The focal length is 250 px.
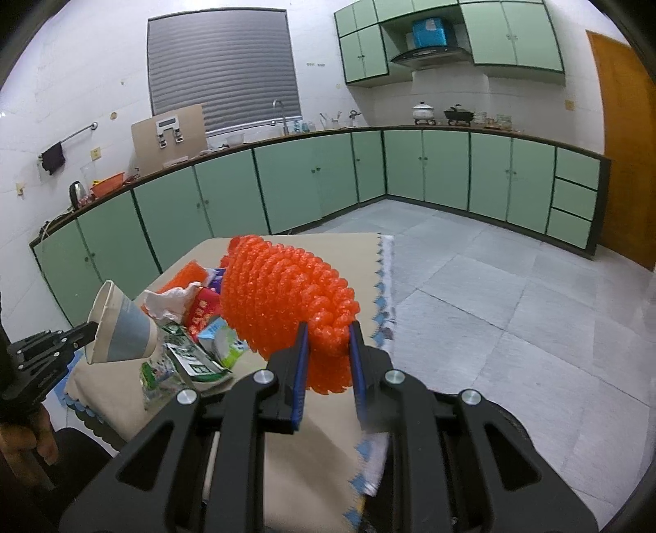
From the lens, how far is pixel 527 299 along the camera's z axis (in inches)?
37.95

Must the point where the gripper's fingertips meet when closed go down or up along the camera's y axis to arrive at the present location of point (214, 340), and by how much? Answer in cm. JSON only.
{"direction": "down", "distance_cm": 5.2}

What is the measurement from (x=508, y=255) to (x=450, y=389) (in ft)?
3.561

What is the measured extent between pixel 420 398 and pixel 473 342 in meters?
0.985

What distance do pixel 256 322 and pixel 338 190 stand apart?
212.1 centimetres

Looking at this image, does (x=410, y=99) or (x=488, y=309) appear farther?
(x=410, y=99)

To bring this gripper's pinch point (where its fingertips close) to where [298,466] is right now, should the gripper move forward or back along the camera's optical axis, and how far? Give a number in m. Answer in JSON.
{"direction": "forward", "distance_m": 0.050}

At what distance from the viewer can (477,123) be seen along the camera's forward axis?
5.071 feet

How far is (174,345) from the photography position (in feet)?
0.955

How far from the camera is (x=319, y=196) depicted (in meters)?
2.038

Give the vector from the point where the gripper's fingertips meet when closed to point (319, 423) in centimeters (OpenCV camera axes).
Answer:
(-1.2, 12.0, 9.0)

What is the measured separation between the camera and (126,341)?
180 millimetres

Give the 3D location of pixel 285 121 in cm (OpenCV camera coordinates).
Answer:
(-41.5, -134.9, 201.3)

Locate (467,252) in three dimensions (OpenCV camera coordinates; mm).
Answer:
(868, -100, 1425)

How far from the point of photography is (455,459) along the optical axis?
0.050 metres

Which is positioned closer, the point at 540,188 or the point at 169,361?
the point at 169,361

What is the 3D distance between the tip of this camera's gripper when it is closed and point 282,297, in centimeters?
3.4

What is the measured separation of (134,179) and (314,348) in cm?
179.2

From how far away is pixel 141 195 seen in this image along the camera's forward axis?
1.187 meters

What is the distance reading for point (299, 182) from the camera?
6.145 ft

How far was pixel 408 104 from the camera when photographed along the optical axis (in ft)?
7.537

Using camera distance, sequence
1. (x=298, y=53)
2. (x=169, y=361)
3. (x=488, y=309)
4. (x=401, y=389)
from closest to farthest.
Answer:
(x=401, y=389), (x=169, y=361), (x=488, y=309), (x=298, y=53)

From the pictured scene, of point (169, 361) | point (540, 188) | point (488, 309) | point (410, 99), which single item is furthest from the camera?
point (410, 99)

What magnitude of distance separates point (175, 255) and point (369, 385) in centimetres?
175.4

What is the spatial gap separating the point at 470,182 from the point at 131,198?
2.463 m

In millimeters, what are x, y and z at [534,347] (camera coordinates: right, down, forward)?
(828, 320, 732)
